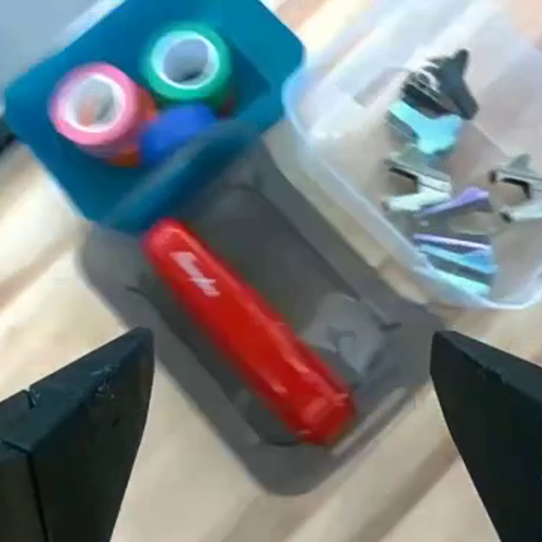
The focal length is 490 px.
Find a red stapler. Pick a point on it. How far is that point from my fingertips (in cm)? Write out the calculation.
Where the fingertips would meet: at (293, 360), depth ~ 11.0 cm
Red stapler: at (246, 331), depth ~ 28.8 cm
Ahead = object depth - fingertip depth = 28.8 - 11.0 = 17.8 cm
Right of the fingertips ~ -1.2 cm
Down from the fingertips ~ 1.4 cm
Total distance = sqrt(ahead**2 + right**2 + down**2) = sqrt(17.8**2 + (-1.2)**2 + 1.4**2) = 17.9 cm
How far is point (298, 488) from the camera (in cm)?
33.7
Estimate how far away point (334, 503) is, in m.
0.333
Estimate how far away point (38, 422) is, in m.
0.065
